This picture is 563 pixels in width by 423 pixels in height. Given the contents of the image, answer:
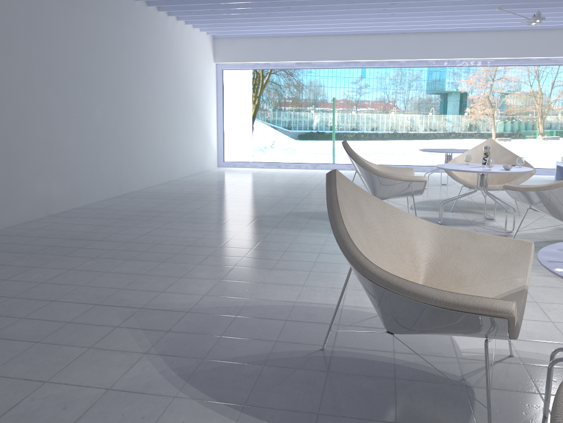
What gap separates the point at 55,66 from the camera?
513cm

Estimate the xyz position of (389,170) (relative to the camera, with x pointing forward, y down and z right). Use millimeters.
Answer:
(5281, -422, 1096)

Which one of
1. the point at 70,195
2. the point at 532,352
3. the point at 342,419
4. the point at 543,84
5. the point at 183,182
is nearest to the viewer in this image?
the point at 342,419

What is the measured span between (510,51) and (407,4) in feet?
9.27

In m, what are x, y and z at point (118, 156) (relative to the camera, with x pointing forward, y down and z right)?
(6.43, -0.68, -2.03)

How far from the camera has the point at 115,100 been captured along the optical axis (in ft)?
20.7

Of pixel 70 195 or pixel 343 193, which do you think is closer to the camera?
pixel 343 193

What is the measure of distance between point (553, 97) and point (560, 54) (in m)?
1.94

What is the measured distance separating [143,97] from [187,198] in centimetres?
177

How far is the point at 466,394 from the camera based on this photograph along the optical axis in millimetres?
1824

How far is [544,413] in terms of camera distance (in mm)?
1674

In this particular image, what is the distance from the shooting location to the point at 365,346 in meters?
2.20

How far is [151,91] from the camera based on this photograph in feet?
23.8

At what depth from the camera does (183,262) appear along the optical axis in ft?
11.3

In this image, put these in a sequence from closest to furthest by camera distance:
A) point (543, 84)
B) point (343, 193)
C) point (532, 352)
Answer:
point (343, 193), point (532, 352), point (543, 84)

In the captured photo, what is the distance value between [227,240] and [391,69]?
8026mm

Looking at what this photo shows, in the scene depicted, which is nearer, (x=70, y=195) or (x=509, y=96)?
(x=70, y=195)

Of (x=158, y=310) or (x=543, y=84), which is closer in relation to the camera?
(x=158, y=310)

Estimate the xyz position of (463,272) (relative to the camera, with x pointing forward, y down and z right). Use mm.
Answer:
(2109, 249, 738)

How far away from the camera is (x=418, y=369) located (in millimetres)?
2008

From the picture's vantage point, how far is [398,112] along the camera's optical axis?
1105cm

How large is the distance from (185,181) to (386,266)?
623cm

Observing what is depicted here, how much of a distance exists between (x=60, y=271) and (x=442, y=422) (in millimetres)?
2492
